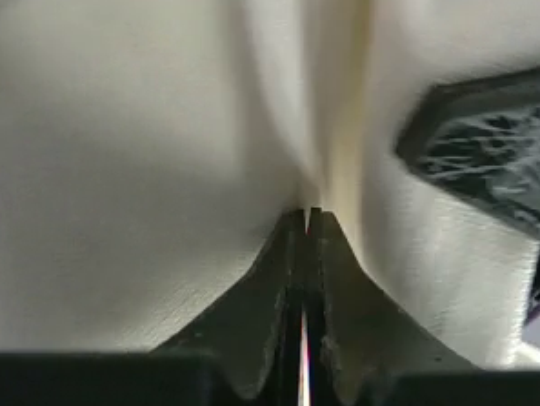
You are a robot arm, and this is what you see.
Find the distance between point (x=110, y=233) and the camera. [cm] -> It's roughly 11.7 cm from the lens.
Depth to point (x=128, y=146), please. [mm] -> Its depth is about 111 mm.
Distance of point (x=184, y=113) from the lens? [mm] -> 115 mm from the camera.
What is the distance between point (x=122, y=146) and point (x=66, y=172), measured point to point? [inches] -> Around 0.4 in, point to point.
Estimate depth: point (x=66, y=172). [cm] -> It's roughly 10.6 cm from the lens.
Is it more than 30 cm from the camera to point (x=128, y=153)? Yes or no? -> no
